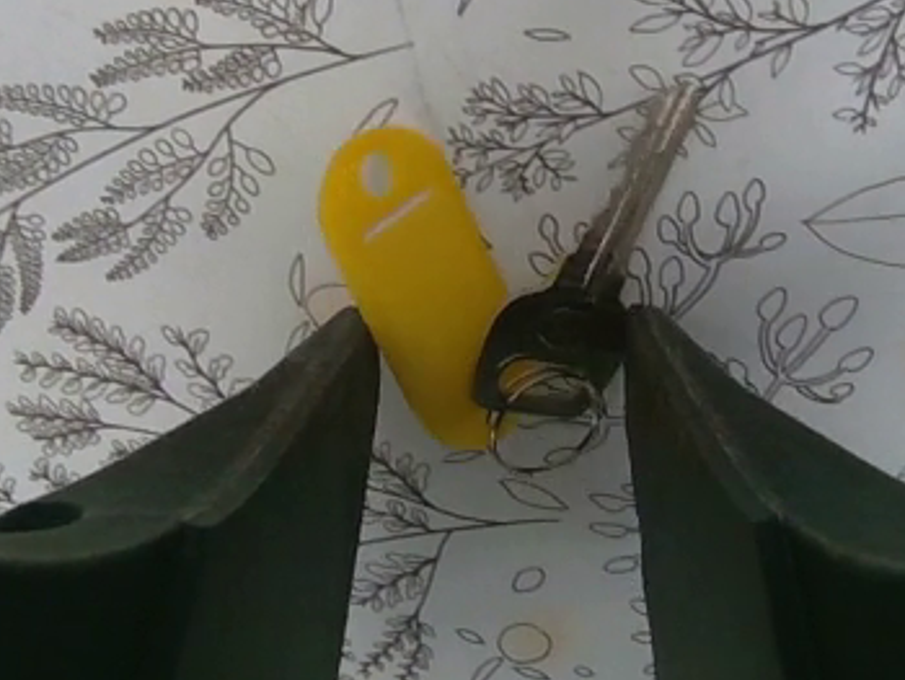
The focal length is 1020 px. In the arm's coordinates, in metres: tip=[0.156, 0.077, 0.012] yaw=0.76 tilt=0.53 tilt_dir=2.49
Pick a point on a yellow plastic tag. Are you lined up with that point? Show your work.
Yellow plastic tag: at (399, 231)
Where the gripper would land: (498, 333)
Offset right in the picture: about -0.014 m
Offset up in the picture: about 0.016 m
Picture right, in the arm's axes = (cos(yaw), sin(yaw)) = (cos(0.76), sin(0.76)) = (0.725, 0.689)
Picture up, in the arm's axes = (-sin(yaw), cos(yaw)) = (-0.689, 0.725)
Move = offset right * picture right + offset up * picture up = -0.014 * (0.725, 0.689) + 0.016 * (-0.689, 0.725) = (-0.021, 0.002) m
Target = tip + move = (0.156, 0.077) + (-0.021, 0.002) = (0.135, 0.079) m
Length of the move = sqrt((-0.021)^2 + 0.002^2) = 0.021 m
Lined up (within 0.02 m)? 0.021 >= 0.02, so no
